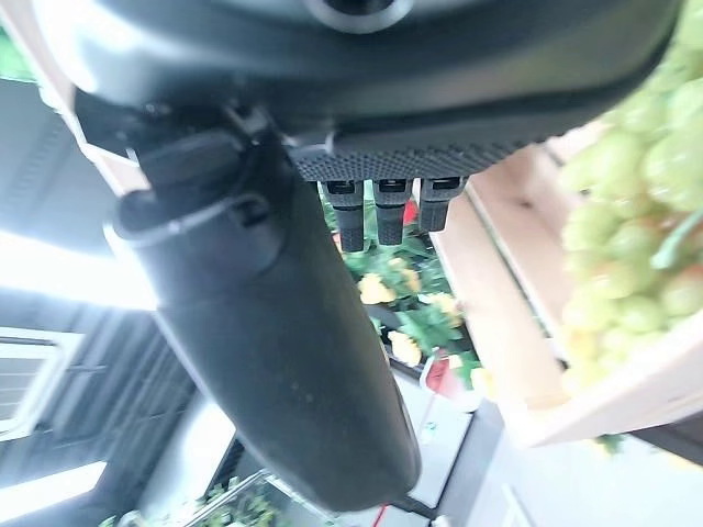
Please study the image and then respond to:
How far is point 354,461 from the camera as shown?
0.08 meters

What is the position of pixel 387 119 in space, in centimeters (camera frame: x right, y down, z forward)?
(0.7, -2.5, 5.3)

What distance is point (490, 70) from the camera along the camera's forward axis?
0.144 ft

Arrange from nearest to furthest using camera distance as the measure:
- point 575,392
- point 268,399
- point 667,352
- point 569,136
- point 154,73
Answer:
point 154,73 < point 268,399 < point 667,352 < point 575,392 < point 569,136

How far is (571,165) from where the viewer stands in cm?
21.8

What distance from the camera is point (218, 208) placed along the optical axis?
48mm

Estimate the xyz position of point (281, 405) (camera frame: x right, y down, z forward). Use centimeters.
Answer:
(-1.2, 2.5, 6.4)

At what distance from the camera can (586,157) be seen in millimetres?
199

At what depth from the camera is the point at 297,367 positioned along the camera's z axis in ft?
0.20

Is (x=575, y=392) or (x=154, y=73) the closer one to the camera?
(x=154, y=73)

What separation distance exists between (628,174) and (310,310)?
0.20 meters

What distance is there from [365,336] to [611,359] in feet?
0.63

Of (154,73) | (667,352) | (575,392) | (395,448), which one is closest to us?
(154,73)

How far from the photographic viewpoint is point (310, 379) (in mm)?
64

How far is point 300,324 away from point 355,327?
0.044ft

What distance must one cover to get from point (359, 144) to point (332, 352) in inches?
1.55

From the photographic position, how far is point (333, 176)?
8.2 centimetres

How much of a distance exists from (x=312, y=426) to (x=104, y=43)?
7.1 centimetres

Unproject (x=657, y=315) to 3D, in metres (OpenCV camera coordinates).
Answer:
(0.160, 0.020, 0.168)

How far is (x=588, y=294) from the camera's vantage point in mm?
197

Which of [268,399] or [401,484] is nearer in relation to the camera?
[268,399]

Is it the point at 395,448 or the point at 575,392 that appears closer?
the point at 395,448

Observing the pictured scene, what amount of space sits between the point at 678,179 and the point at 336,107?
0.585 feet
